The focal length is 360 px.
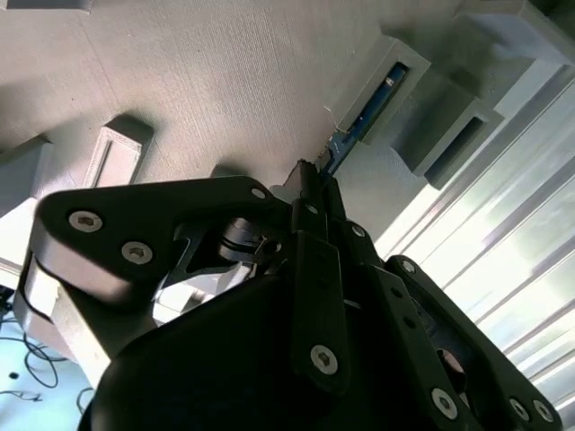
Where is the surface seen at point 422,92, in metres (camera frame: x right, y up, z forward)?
(0.056, 0.050, 0.146)

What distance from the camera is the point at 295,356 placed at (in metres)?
0.06

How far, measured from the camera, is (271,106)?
150mm

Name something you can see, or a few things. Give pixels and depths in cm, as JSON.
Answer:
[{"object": "blue-green memory stick", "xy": [370, 108], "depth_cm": 12.7}]

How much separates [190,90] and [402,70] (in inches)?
3.29

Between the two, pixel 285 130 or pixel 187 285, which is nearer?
pixel 285 130

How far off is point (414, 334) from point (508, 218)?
136mm

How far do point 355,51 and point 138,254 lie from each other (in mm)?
113

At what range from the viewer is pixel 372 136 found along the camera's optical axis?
0.432 feet

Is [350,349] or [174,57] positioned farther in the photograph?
[174,57]

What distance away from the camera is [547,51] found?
0.11 metres

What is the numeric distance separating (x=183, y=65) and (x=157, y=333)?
0.11m

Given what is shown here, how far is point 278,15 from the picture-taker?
133mm

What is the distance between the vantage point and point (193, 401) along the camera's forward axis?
5.6 centimetres

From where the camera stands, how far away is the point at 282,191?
0.448ft

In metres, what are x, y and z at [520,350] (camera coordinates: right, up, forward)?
(0.159, -0.094, 0.238)

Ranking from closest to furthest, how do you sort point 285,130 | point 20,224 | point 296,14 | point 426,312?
point 426,312
point 296,14
point 285,130
point 20,224

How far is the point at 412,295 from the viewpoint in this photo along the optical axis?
4.57 inches
